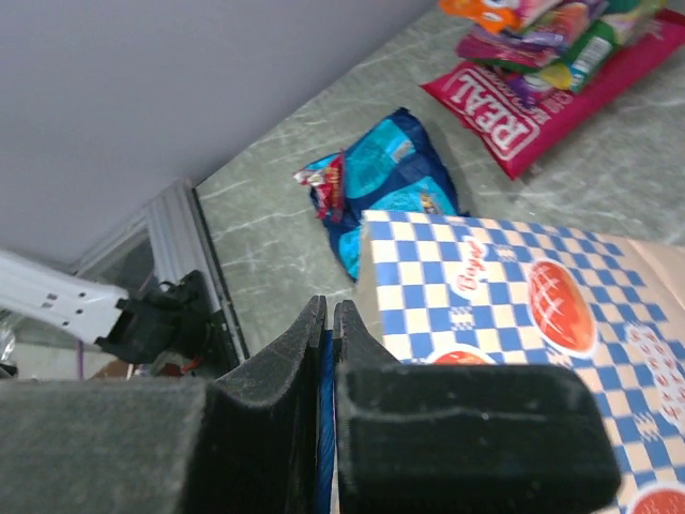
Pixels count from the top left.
Give the 3D distance separating pixel (259, 92) and pixel (197, 261). Answer: 28.6 centimetres
Report the depth value at pixel (439, 53). Answer: 60.5 centimetres
How far does pixel (197, 261) lie from the point of view of this shot? Answer: 66.0 centimetres
Length of the straight line joining pixel (636, 196) and pixel (369, 167)? Answer: 30.1 centimetres
How far is pixel (439, 53) located from pixel (233, 358)? Answer: 52.0 centimetres
Along the viewing direction, how far away is pixel (636, 196)? Answer: 43.7 centimetres
Pixel (259, 92): more than 160 centimetres from the lens or not? Return a boolean. Answer: false
